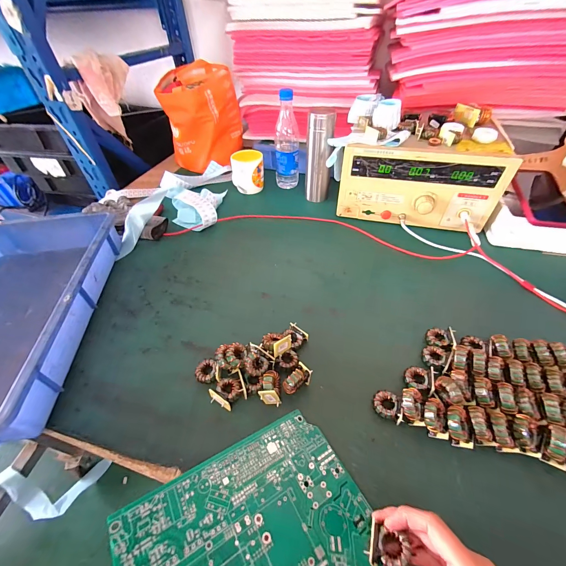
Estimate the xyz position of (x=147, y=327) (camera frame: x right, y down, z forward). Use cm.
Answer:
(-22.9, 7.5, 45.8)

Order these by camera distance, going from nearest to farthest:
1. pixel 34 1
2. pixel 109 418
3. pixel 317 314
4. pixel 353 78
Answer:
pixel 109 418 < pixel 317 314 < pixel 34 1 < pixel 353 78

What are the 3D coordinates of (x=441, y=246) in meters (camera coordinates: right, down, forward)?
(0.323, -0.075, 0.552)

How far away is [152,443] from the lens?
13.08 inches

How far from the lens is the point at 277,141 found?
2.236ft

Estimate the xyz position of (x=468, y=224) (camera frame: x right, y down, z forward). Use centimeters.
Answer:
(38.5, -12.1, 56.4)

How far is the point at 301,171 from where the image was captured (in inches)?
29.41

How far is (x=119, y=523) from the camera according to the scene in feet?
0.796

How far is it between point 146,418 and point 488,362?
0.464 m

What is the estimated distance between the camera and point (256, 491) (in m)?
0.281

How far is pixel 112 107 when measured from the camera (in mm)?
698

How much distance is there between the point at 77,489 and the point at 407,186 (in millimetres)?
1267

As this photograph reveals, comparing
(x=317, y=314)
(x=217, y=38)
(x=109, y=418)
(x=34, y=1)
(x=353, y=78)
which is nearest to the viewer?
(x=109, y=418)

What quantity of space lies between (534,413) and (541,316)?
0.206m

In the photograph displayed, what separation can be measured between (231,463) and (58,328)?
28.9 cm

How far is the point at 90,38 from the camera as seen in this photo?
1043mm

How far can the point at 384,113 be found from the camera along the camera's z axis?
57.5 centimetres

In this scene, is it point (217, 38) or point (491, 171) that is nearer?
point (491, 171)

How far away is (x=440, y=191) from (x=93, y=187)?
2.958ft

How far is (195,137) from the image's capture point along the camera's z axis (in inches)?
29.59

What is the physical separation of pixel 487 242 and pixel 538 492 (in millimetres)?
450

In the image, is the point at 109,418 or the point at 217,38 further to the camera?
the point at 217,38
